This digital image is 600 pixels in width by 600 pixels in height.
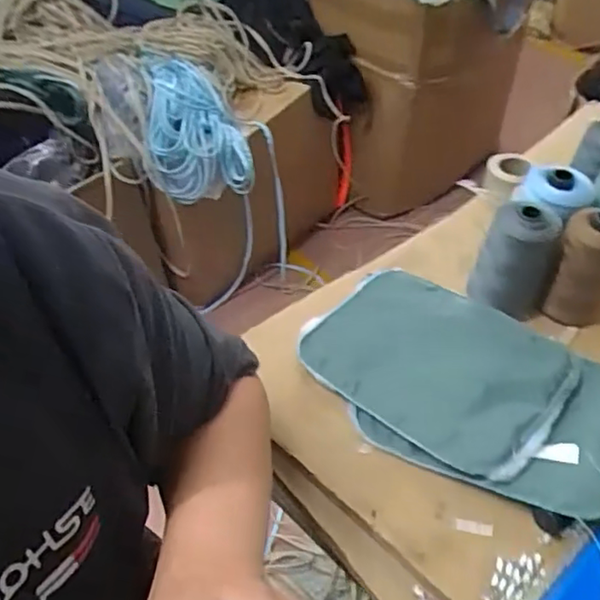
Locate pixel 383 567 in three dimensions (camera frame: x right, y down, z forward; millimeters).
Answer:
(66, 210, 476)

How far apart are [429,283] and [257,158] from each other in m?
0.884

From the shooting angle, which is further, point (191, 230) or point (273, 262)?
point (273, 262)

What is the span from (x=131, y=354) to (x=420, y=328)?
0.365 metres

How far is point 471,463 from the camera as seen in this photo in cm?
49.2

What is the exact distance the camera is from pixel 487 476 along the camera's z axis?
1.584 feet

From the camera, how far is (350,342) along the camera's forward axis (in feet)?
1.955

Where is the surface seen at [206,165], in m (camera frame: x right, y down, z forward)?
(-0.199, -0.286, 1.294)

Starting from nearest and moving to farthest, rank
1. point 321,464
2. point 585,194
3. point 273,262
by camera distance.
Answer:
point 321,464
point 585,194
point 273,262

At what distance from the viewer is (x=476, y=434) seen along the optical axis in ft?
1.657

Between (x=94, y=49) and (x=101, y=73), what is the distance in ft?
0.825

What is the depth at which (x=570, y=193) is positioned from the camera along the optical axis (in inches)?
23.46

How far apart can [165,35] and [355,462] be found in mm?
1241

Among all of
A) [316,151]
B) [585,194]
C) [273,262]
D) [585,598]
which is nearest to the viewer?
[585,598]

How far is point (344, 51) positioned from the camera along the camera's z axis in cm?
152.2

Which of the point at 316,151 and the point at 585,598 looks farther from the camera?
the point at 316,151

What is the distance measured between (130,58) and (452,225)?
0.960 metres

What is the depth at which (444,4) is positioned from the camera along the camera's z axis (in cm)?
131.2

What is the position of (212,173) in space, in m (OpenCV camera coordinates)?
(-0.188, -0.272, 1.305)

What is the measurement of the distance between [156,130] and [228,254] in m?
0.301

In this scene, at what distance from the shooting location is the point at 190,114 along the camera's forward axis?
4.199ft

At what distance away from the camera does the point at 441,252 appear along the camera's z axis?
71.6 cm

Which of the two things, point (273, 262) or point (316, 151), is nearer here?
point (316, 151)
